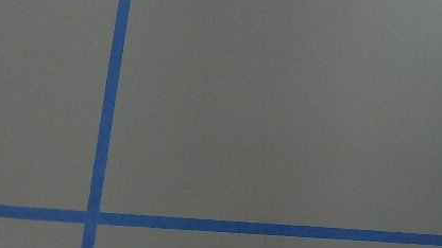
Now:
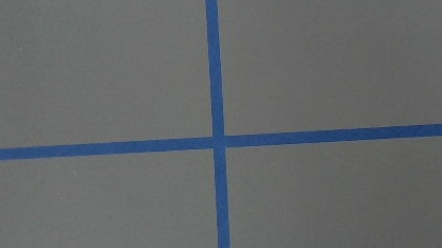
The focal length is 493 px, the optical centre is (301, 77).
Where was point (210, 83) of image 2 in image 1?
[95, 158]
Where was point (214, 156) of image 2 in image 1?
[84, 231]
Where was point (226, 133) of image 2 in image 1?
[101, 209]
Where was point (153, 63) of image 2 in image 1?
[40, 129]
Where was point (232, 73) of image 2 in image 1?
[119, 151]
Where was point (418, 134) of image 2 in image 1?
[285, 233]
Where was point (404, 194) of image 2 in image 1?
out of view
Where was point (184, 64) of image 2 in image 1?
[72, 135]
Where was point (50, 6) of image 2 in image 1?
out of view
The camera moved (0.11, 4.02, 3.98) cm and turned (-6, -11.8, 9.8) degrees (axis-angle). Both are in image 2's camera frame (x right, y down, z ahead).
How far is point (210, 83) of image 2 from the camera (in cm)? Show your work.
Same point in image 1: (95, 158)
Lens distortion: small
Corrected for the turn = (95, 158) rotated by (6, 11.8, -9.8) degrees = (219, 126)
Disparity in y = 126 - 83 = 43 px
Pixels from centre = 126 - 77 = 49 px
Depth = (focal length × move down - pixels from centre × move ahead) / disparity = (493 × 4.02 - 49 × 3.98) / 43 = (1981.86 - 195.02) / 43 = 1786.84 / 43 = 41.6 cm
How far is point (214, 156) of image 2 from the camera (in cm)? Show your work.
Same point in image 1: (84, 231)
Lens distortion: small
Corrected for the turn = (84, 231) rotated by (6, 11.8, -9.8) degrees = (222, 192)
Disparity in y = 192 - 156 = 36 px
Pixels from centre = 192 - 77 = 115 px
Depth = (focal length × move down - pixels from centre × move ahead) / disparity = (493 × 4.02 - 115 × 3.98) / 36 = (1981.86 - 457.7) / 36 = 1524.16 / 36 = 42.3 cm
